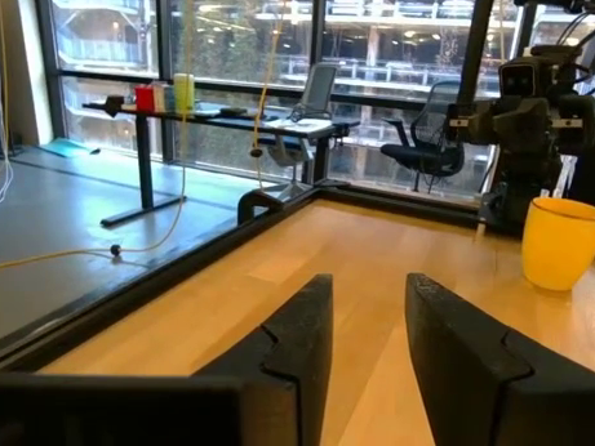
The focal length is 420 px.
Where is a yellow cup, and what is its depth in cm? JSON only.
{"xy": [564, 231], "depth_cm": 49.7}
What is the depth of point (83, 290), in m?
2.031
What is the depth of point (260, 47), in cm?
338.2
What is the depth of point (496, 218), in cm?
71.6
